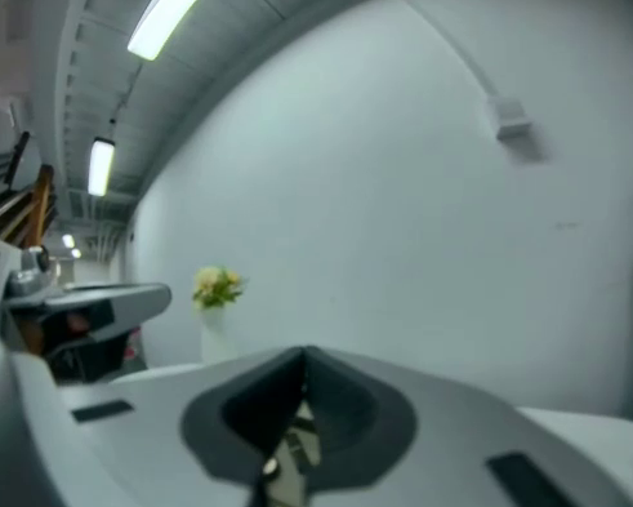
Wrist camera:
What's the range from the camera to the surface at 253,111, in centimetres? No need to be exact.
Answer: 78 centimetres
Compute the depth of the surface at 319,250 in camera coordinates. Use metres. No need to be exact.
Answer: 0.54 metres
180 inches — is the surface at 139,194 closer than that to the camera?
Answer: yes
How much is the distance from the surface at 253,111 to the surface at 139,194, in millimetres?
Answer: 2805 millimetres
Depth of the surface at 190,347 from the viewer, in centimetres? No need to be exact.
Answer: 98 centimetres
